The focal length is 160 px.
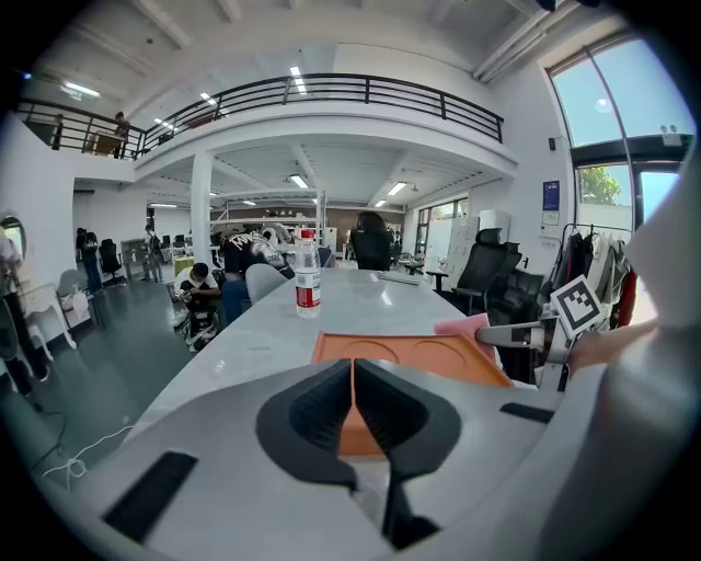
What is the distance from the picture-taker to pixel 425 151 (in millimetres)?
2010

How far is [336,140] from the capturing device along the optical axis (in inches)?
77.69

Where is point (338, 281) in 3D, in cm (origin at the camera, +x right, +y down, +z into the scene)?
(-5.3, 0.5, 79.7)

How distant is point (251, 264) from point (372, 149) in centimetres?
294.4

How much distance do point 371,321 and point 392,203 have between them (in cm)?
539.5

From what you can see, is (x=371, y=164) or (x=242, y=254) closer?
(x=242, y=254)

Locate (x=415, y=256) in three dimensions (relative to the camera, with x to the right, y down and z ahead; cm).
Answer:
(210.7, -74.0, 508.4)

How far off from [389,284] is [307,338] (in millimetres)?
541

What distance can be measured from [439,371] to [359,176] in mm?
4715

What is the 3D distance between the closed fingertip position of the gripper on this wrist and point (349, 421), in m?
0.074

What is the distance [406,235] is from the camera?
531.5 centimetres

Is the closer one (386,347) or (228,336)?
(386,347)

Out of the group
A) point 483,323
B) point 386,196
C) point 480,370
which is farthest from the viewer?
point 386,196

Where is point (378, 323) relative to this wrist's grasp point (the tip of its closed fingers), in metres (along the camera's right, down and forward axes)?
(0.067, 0.063, 0.318)

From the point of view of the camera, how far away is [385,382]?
79 mm

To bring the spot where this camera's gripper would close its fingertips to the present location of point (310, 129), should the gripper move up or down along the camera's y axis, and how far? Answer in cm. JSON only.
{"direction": "up", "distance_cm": 209.4}

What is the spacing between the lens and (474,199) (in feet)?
10.008

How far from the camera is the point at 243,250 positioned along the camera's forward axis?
1126mm

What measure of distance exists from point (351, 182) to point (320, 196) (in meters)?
2.855

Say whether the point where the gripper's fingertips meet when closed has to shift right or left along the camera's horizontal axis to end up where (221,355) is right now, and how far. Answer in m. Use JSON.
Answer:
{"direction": "left", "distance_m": 0.254}

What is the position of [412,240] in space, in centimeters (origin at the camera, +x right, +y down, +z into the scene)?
(204.5, -129.7, 516.7)

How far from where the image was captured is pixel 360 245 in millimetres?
1467

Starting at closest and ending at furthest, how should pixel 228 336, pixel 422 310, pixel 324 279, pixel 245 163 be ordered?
pixel 228 336, pixel 422 310, pixel 324 279, pixel 245 163

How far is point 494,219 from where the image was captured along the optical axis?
226.1 cm

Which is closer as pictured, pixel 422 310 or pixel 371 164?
pixel 422 310

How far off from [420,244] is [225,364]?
5.544 meters

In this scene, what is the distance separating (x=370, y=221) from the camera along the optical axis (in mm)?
1306
